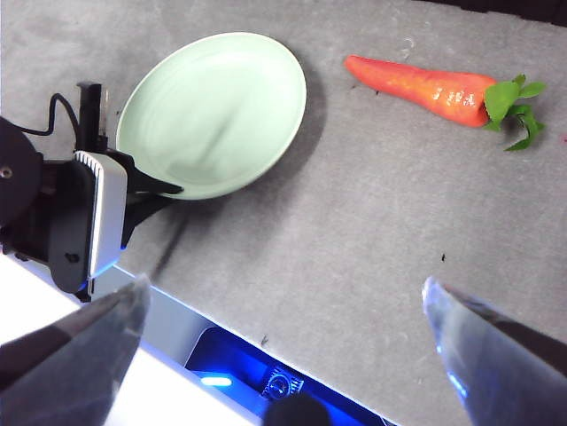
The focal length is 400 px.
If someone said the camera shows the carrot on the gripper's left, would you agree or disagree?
Disagree.
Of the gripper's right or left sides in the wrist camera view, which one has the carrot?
Right.
